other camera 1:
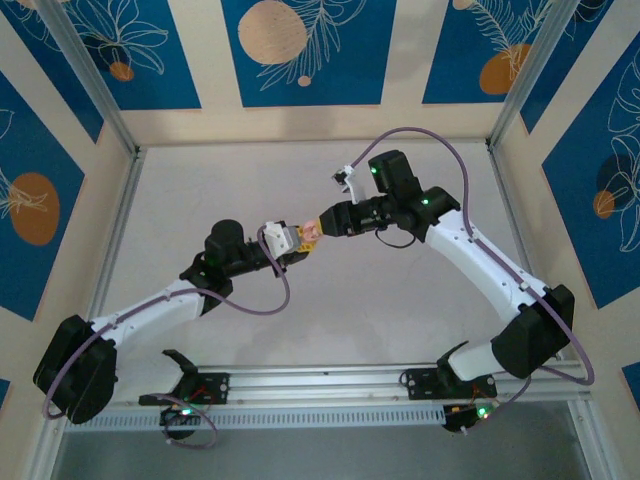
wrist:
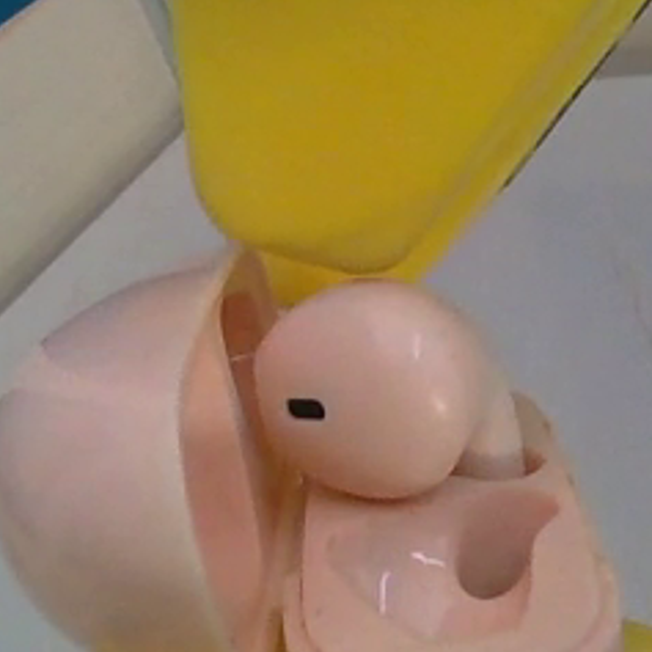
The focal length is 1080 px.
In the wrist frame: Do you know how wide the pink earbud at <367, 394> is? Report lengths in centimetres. 1.5 cm.
